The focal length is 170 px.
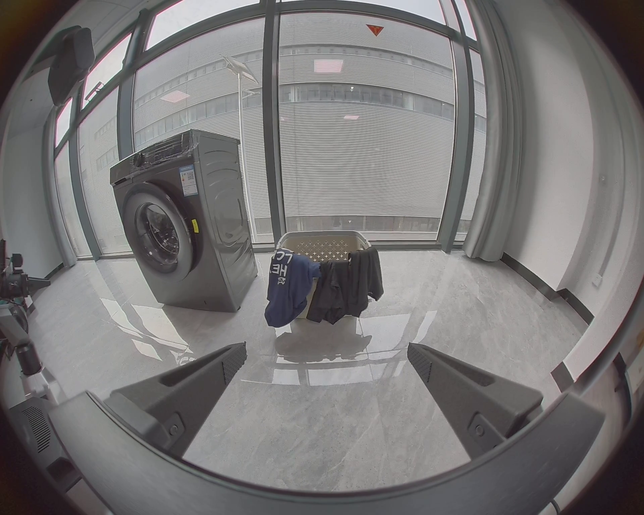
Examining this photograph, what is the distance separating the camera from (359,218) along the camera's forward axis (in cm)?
142.7

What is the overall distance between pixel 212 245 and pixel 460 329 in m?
1.195

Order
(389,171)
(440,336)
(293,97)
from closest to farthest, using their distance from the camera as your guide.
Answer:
(440,336)
(293,97)
(389,171)

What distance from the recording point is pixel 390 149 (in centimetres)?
116.1

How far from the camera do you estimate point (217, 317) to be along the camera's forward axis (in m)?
0.802

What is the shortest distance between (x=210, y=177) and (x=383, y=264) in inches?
46.57

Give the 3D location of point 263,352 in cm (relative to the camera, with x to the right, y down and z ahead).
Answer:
(-24.1, 39.3, 64.4)

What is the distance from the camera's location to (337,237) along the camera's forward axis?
0.871 metres

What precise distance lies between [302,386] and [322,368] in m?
0.100

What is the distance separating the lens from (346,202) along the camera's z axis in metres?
1.362

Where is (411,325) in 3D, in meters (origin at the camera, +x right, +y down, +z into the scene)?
(0.426, 0.328, 0.746)

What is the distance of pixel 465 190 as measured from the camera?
3.719ft

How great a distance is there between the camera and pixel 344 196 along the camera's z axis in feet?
4.397

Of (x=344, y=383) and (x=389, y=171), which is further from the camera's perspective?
(x=389, y=171)

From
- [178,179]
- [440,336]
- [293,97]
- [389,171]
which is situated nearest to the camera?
[178,179]

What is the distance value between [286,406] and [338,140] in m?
1.521

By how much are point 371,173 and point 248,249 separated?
1056mm

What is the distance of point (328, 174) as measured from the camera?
125.4 cm

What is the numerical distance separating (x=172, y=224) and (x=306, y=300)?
0.623 m

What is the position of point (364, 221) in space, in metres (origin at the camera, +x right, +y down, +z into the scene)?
(0.356, -0.305, 1.441)

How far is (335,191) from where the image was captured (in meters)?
1.318

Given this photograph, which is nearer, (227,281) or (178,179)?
(178,179)
